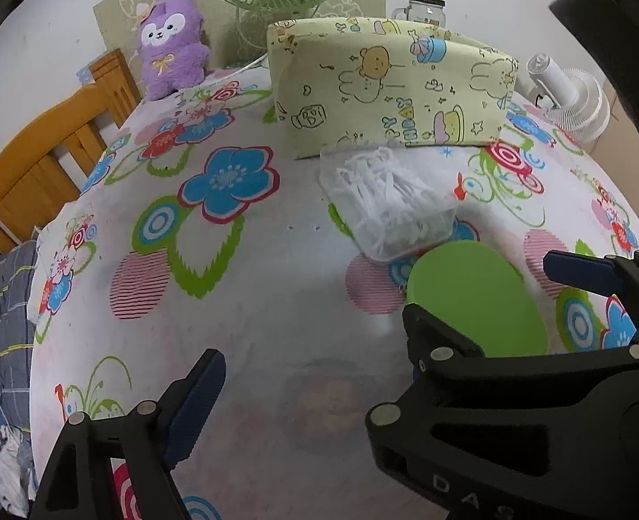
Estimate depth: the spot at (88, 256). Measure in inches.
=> That's 6.9 inches.
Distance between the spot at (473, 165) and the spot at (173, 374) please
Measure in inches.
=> It comes to 10.4 inches.
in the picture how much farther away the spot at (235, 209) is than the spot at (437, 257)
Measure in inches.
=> 1.6 inches farther.
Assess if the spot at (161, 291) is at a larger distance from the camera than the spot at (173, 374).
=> yes
